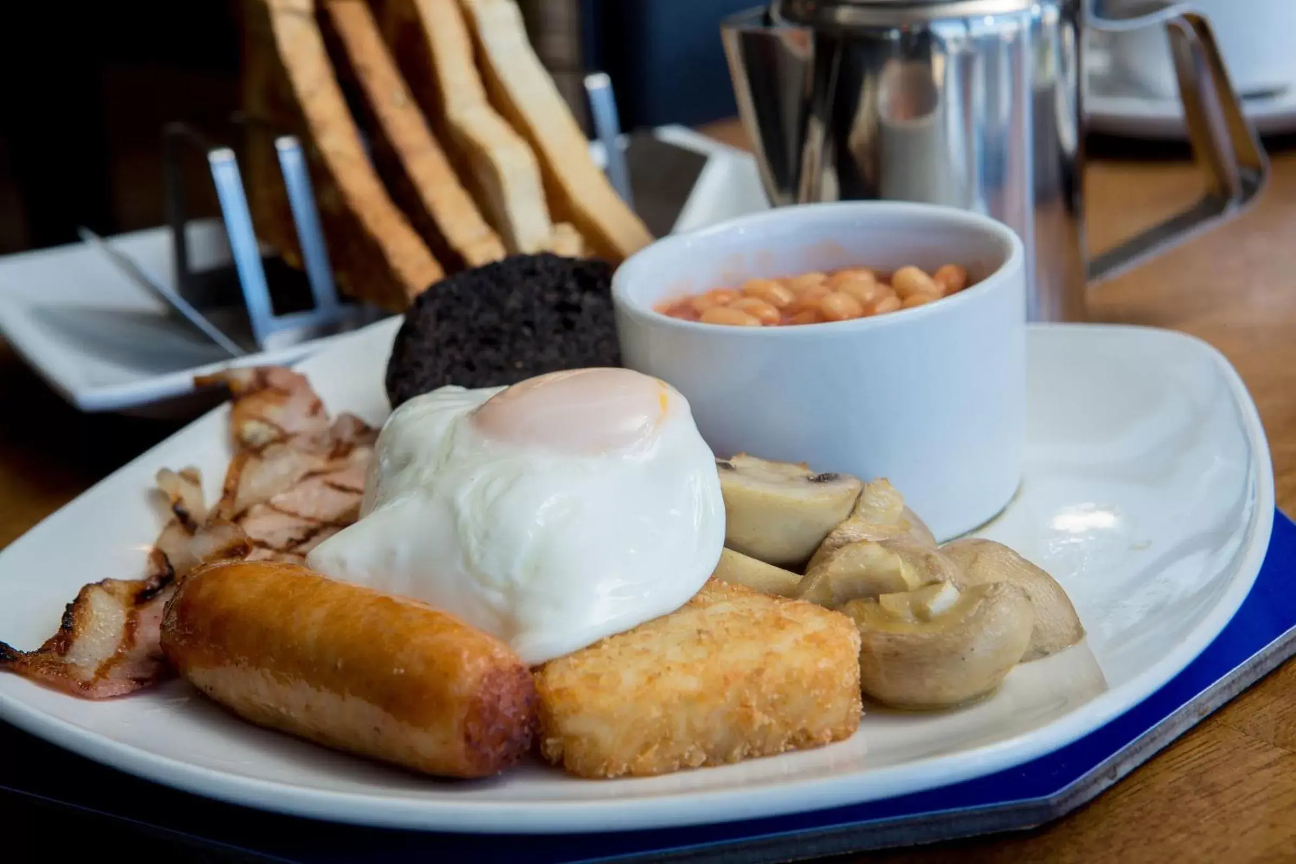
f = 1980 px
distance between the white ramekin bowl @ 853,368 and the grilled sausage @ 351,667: 14.6 centimeters
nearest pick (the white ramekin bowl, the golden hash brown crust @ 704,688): The golden hash brown crust
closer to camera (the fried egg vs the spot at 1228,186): The fried egg
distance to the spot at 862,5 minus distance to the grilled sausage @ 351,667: 18.6 centimeters
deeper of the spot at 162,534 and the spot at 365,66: The spot at 365,66
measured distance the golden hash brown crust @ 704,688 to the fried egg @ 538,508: 5.7 centimeters
